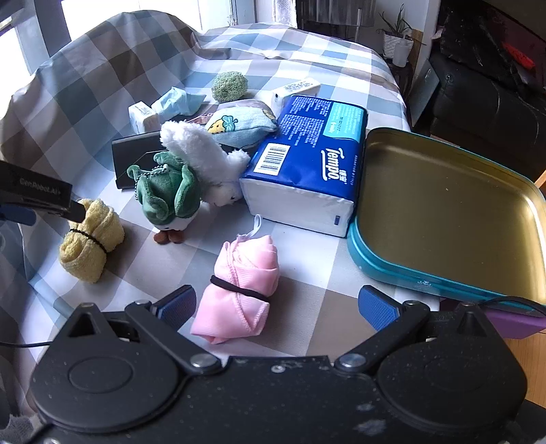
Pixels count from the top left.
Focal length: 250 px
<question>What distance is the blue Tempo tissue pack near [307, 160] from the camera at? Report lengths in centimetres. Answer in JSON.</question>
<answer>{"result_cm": 21.5}</answer>
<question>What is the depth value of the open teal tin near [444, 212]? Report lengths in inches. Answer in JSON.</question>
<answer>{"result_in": 9.9}</answer>
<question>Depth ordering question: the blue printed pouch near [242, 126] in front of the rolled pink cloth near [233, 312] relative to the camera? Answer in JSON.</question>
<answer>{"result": false}</answer>
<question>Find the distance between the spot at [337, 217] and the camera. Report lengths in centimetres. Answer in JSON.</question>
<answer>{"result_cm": 21.4}</answer>
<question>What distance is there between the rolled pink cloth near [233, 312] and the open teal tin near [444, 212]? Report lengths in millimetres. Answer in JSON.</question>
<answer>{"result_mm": 250}</answer>
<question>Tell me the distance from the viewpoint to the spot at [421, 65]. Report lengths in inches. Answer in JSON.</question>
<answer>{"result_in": 35.6}</answer>
